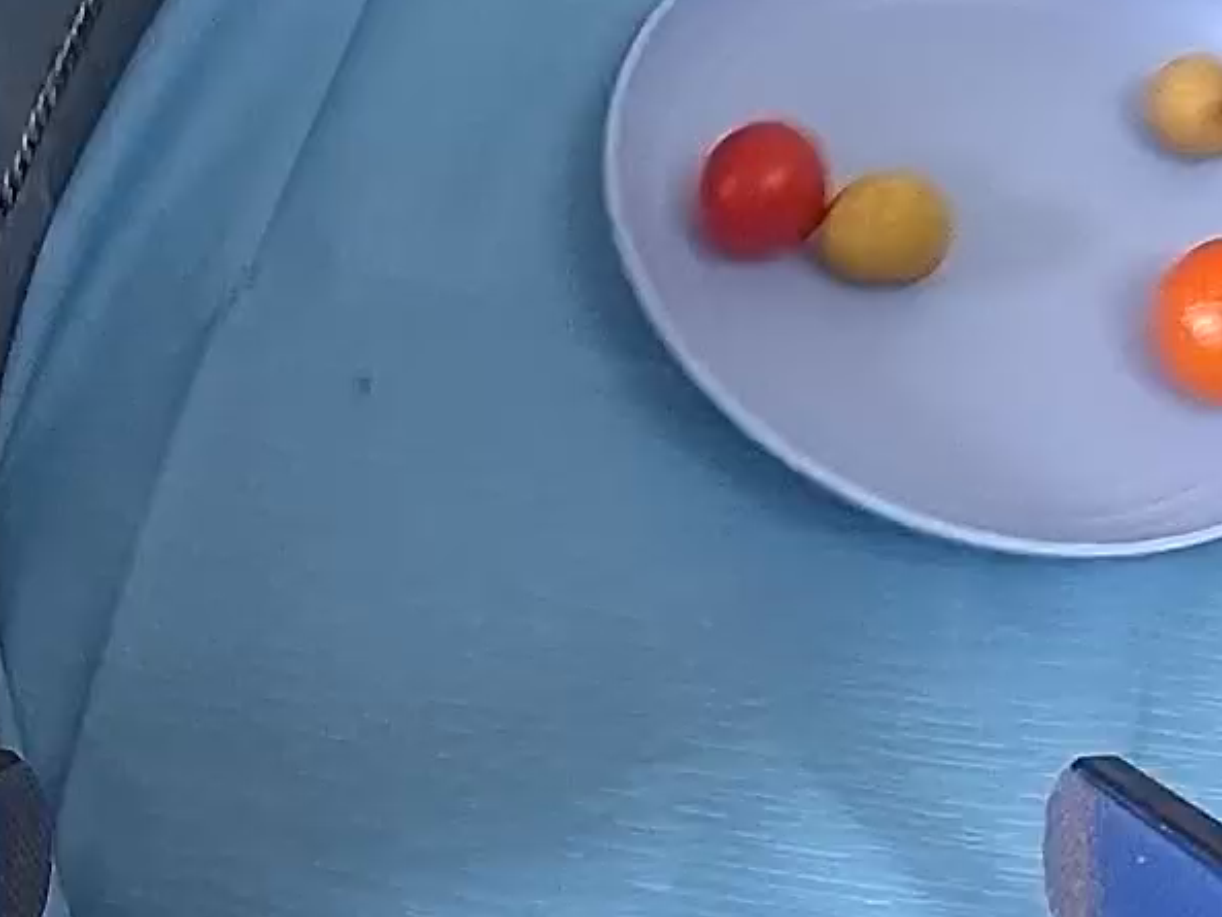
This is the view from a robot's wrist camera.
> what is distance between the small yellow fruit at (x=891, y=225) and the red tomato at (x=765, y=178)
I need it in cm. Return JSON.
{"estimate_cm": 3.0}
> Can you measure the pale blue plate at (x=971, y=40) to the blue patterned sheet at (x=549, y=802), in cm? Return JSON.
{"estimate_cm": 21.7}
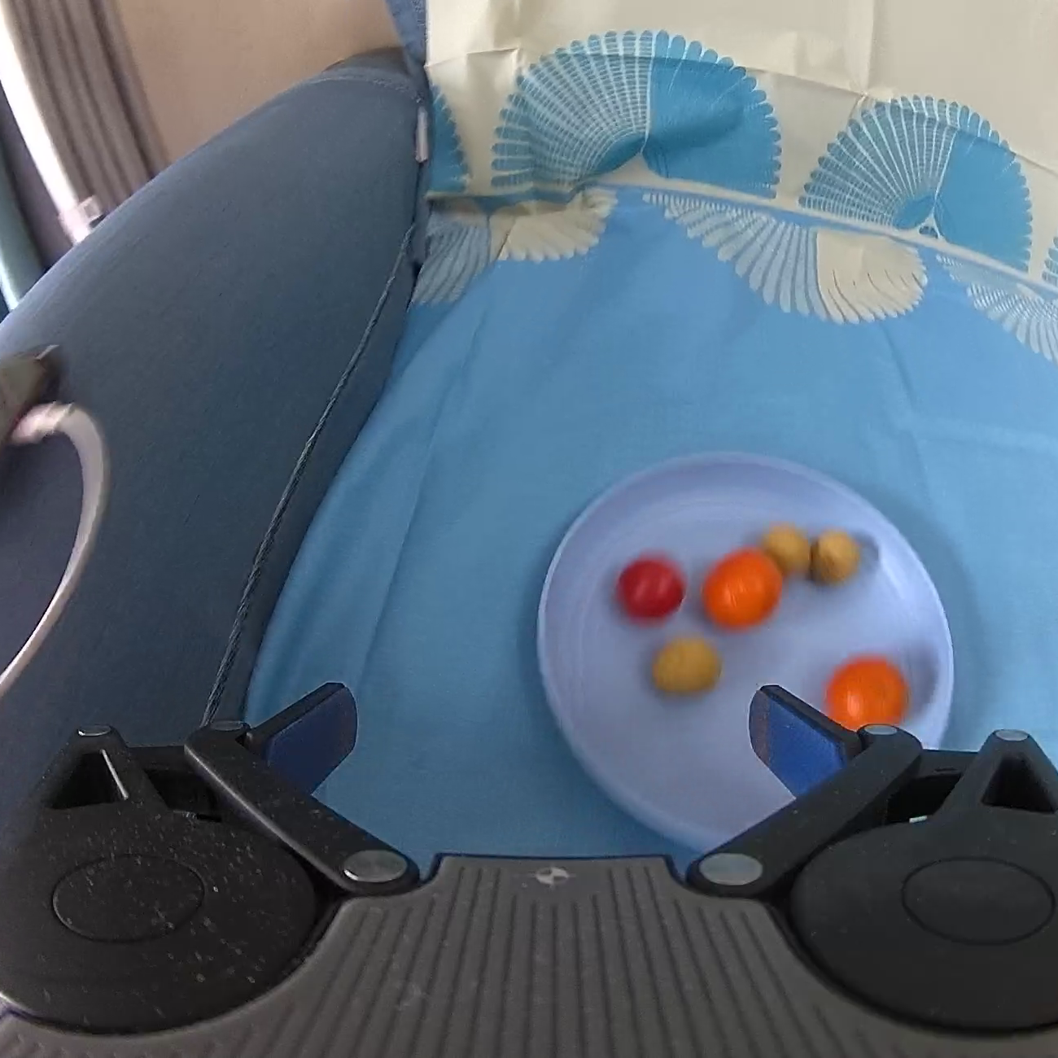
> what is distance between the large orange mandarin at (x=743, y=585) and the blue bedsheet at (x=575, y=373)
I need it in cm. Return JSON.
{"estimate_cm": 18.1}
